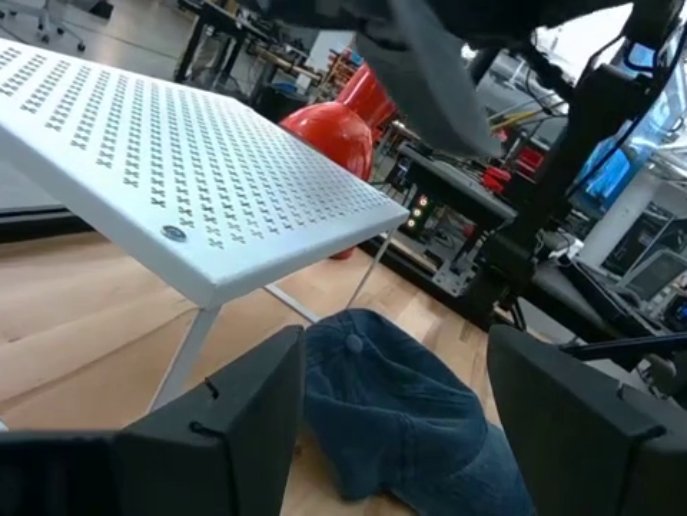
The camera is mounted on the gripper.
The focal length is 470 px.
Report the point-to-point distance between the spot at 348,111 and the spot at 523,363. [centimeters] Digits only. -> 49.8
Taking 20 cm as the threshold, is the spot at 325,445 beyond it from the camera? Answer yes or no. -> Yes.
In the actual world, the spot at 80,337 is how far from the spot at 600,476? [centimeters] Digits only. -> 35.0
